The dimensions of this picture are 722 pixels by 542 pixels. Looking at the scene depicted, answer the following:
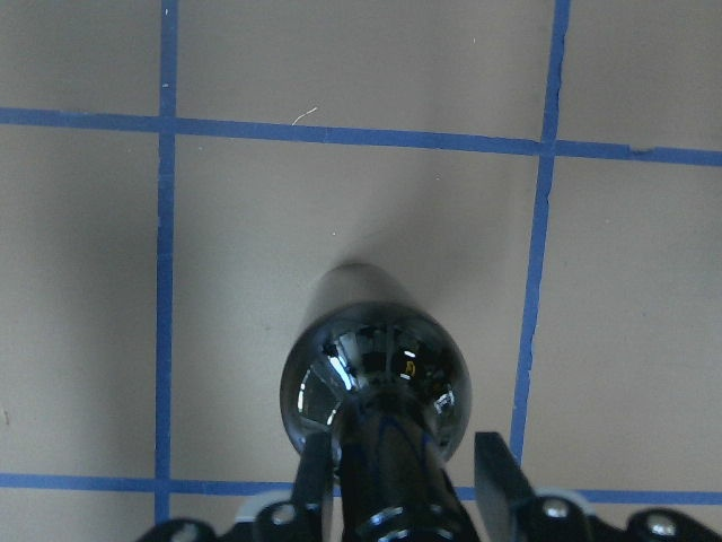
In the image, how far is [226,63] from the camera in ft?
1.056

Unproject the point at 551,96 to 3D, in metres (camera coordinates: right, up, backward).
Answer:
(0.117, 0.109, -0.333)

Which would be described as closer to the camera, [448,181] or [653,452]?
[448,181]

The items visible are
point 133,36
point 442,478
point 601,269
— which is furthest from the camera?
point 601,269

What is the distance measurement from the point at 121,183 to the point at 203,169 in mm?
52

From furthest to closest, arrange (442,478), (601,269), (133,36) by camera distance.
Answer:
(601,269)
(133,36)
(442,478)

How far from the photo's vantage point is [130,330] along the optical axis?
341 mm

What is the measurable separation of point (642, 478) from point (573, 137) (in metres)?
0.246

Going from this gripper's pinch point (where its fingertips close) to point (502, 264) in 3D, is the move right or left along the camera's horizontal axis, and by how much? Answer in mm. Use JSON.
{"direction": "right", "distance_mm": 79}

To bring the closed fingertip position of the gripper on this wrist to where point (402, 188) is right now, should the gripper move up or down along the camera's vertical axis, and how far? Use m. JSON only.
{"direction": "up", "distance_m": 0.111}

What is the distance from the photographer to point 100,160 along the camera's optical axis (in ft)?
1.069

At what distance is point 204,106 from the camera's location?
32.5 cm

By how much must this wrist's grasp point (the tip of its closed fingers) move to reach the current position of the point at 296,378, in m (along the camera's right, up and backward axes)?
(-0.038, 0.018, -0.036)

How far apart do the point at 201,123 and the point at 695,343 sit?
362 mm

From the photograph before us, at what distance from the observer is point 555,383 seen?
1.177 feet

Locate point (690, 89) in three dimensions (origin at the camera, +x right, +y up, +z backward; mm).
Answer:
(210, 116, -337)

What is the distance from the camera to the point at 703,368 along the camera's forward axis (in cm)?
36.3

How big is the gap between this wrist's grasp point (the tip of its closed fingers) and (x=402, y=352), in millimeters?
41

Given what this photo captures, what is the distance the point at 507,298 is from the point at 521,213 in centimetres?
5.7

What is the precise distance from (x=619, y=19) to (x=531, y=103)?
76 mm

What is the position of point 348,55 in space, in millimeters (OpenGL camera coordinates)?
(-12, 132, -325)

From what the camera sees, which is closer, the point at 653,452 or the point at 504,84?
the point at 504,84

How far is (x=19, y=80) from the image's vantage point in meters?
0.317

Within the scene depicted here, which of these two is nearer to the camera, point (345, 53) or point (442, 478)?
point (442, 478)

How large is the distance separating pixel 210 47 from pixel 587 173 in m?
0.252

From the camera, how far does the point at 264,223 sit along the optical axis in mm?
336

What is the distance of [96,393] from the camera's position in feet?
1.133
